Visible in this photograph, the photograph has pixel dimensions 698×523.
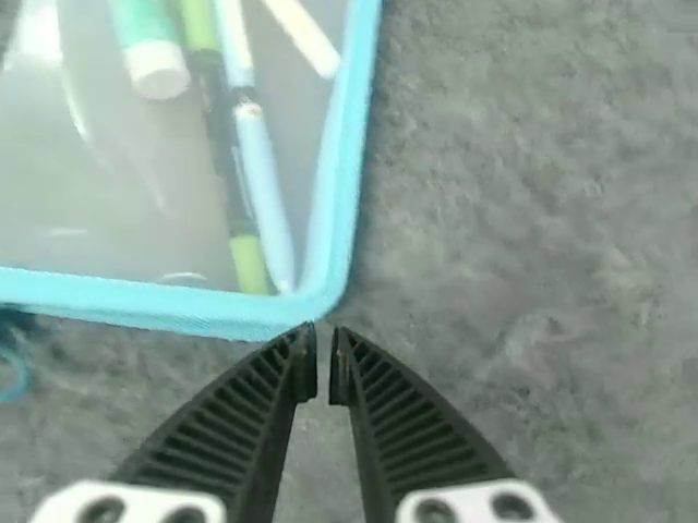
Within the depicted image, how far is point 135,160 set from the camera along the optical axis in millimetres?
189

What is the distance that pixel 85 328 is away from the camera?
0.175 meters

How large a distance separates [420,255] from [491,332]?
4.0 cm

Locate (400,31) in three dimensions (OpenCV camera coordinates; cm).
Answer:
(1.8, -10.1, 21.5)

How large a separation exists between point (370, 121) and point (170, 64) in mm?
82

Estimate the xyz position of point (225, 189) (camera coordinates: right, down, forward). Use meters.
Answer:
(-0.052, -0.028, 0.191)

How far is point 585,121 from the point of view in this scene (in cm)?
21.6

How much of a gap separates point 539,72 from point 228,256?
0.156 m

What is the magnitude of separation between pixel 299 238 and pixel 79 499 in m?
0.127

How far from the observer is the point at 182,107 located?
0.642 feet

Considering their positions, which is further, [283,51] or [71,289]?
[283,51]

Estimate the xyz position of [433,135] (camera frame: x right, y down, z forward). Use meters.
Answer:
(0.031, -0.053, 0.206)

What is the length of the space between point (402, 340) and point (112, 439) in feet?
0.350

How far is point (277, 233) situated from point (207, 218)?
27mm

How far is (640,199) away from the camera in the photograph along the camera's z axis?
0.692ft

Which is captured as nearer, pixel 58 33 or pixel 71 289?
pixel 71 289

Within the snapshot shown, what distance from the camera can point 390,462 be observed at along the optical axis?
0.283 feet

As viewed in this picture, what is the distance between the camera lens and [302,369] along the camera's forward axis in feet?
0.395

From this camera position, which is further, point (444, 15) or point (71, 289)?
point (444, 15)

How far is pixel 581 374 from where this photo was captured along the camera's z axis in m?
0.191

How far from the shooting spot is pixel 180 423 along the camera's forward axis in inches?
3.67
